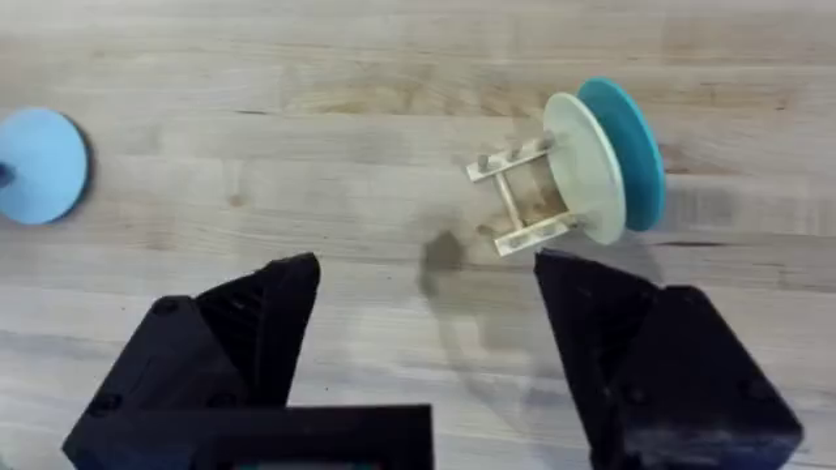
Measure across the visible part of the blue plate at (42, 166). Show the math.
True size ≈ 11.4 cm
Edge pixels: (46, 109), (46, 222)
Apparent size = 222 - 109 = 113 px
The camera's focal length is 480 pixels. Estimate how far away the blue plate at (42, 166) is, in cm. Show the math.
Depth = focal length * true size / apparent size = 480 * 11.4 / 113 = 48.4 cm
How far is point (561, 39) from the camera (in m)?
0.41
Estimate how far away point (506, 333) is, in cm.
41.4
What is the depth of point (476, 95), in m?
0.42
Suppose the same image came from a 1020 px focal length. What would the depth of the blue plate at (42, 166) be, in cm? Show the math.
Depth = focal length * true size / apparent size = 1020 * 11.4 / 113 = 102.9 cm
